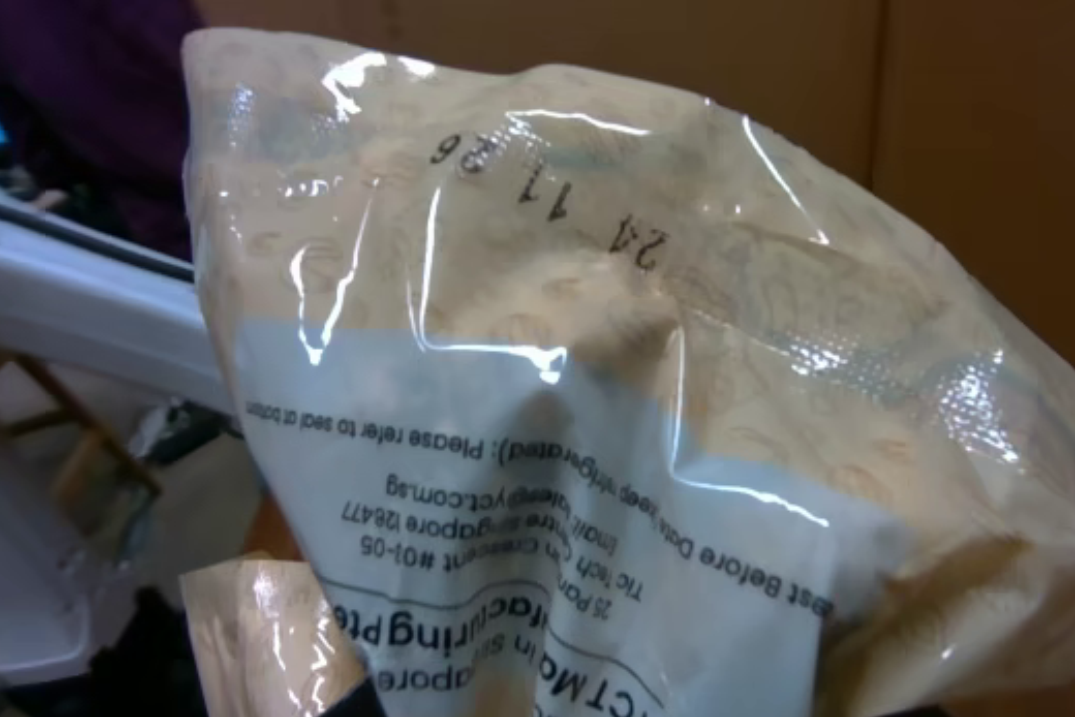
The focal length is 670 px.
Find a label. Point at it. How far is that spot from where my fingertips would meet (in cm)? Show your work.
Where the fingertips would meet: at (633, 612), depth ≈ 9.5 cm
Label: at (625, 573), depth ≈ 6.9 cm
Ahead = object depth - fingertip depth = 6.9 - 9.5 = -2.6 cm
Right of the fingertips ≈ -0.1 cm
Down from the fingertips ≈ -1.4 cm
Total distance = √(ahead² + right² + down²) = √((-2.6)² + (-0.1)² + (-1.4)²) = 3.0 cm
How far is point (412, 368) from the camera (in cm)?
6.9
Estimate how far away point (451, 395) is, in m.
0.069
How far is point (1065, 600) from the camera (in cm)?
7.4
